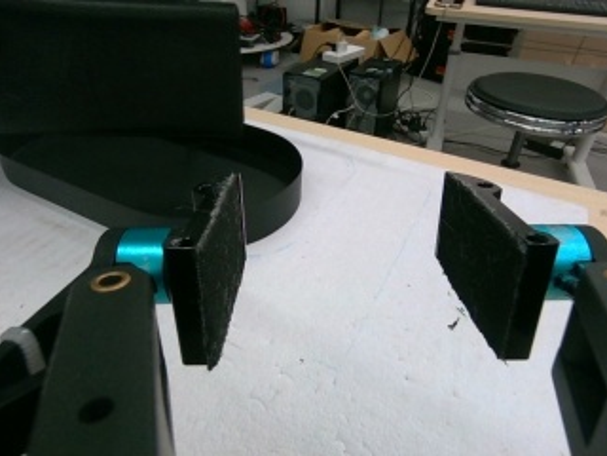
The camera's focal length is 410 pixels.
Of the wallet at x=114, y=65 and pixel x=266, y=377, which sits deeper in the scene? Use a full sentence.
Of the wallet at x=114, y=65 and pixel x=266, y=377, the more distant from the viewpoint is the wallet at x=114, y=65.
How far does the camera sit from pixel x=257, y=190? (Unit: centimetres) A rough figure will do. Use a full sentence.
The distance between the lens and pixel x=257, y=190 is 35 centimetres.
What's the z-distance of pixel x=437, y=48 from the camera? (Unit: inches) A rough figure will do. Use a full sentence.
In this image, the depth of pixel x=437, y=48 is roughly 99 inches.
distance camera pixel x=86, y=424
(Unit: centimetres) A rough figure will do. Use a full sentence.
Measured from the camera, pixel x=86, y=424 is 5 centimetres away.
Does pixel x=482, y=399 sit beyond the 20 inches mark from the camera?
no
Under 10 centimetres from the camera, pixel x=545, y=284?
yes
